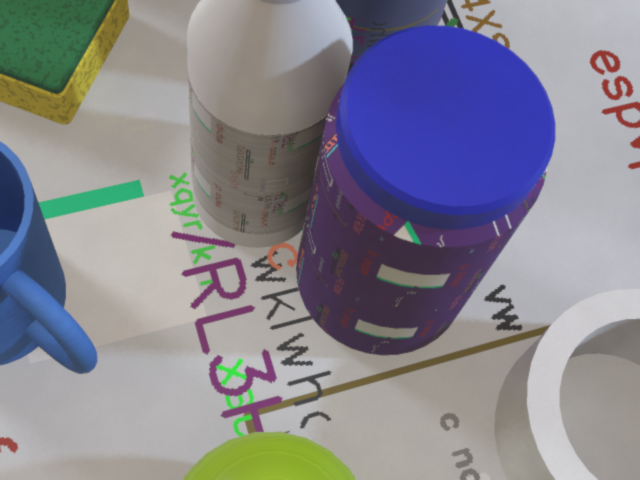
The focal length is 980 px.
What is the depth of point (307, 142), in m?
0.369
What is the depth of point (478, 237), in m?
0.320
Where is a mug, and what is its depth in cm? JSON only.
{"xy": [39, 266], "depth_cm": 37.2}
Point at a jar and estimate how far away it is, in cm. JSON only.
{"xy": [419, 185], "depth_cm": 30.5}
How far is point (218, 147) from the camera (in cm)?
37.4
